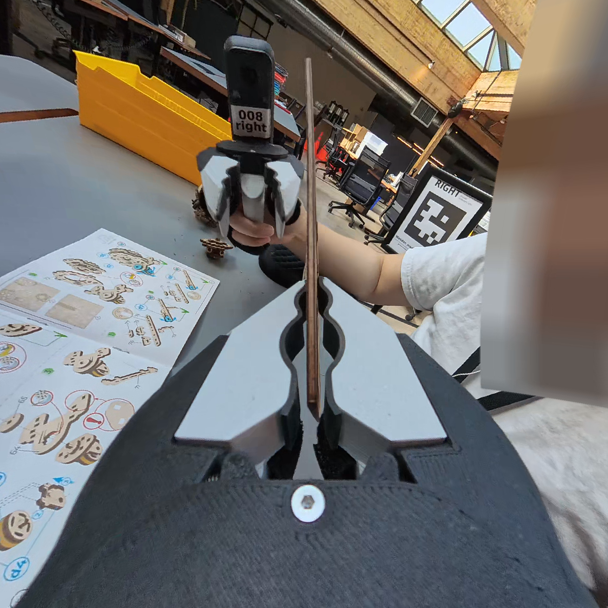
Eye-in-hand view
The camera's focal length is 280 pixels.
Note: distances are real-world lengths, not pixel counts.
A straight line from pixel [252, 294] to pixel [156, 34] would be 224.8 in long.
A straight line from pixel [426, 178] to pixel [217, 252] would be 32.2 in long.
A straight line from pixel [118, 7] to pixel [435, 453] would be 192.5 in long.
In this image, the depth of pixel [71, 72] is roughly 124.1 in.
Along the camera's viewing axis, pixel [252, 294] is 15.4 in out.
Out of pixel [217, 252] and pixel [426, 178], closest to the camera is pixel [217, 252].
In camera coordinates, pixel [118, 7] has a depth of 124.4 in.
Out of pixel [156, 34] and pixel [435, 453], the one further from the camera is pixel [156, 34].
